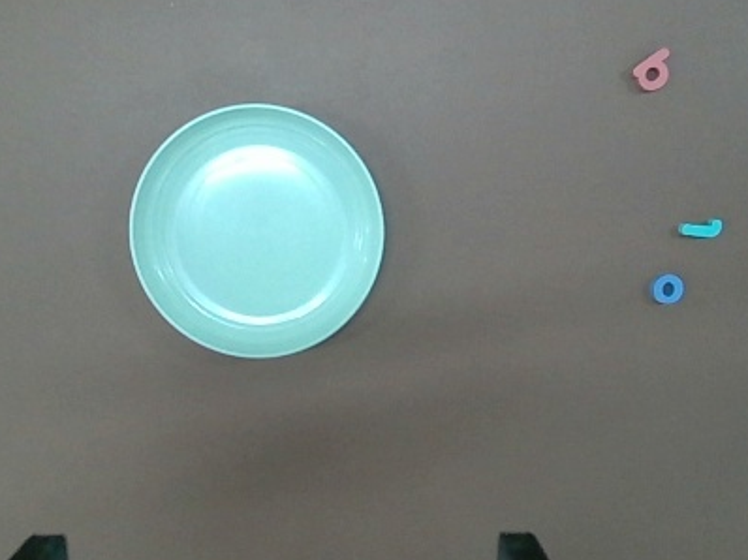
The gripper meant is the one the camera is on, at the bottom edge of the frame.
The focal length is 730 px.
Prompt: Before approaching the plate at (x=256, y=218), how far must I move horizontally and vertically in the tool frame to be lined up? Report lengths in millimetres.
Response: left 50, up 68

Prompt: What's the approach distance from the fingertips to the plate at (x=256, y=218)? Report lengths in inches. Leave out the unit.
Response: 16.8

